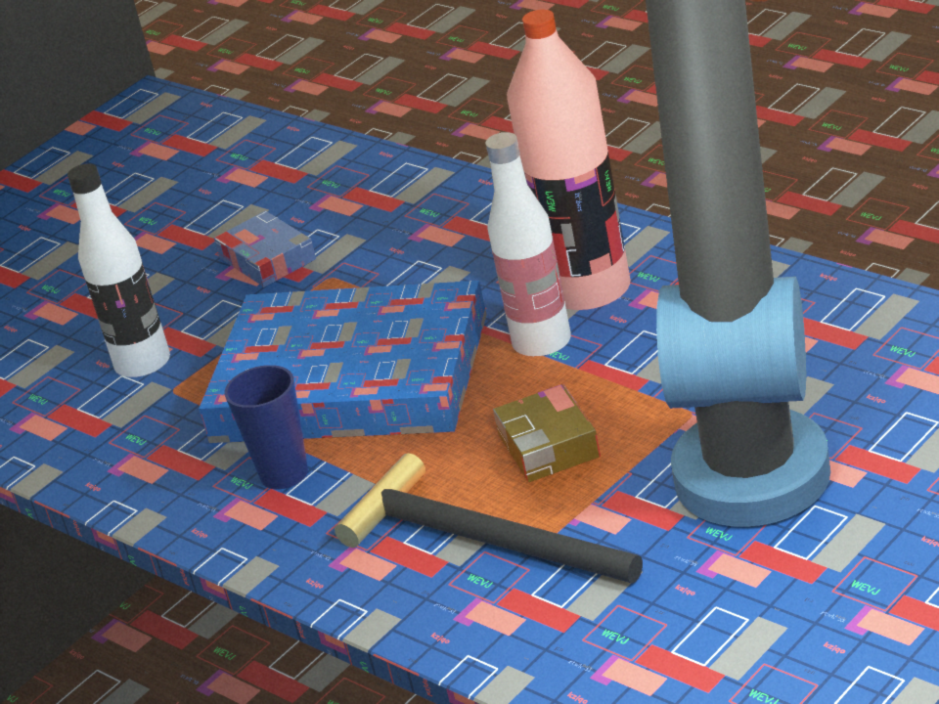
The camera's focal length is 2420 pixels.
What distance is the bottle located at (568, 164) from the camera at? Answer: 7.7 feet
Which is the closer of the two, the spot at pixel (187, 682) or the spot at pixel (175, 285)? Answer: the spot at pixel (175, 285)
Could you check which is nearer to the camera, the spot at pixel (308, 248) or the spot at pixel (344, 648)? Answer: the spot at pixel (344, 648)
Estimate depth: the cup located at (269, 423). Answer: 7.3 feet
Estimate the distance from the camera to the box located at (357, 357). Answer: 7.8 feet
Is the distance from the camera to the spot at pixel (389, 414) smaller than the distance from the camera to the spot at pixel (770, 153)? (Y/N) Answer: Y
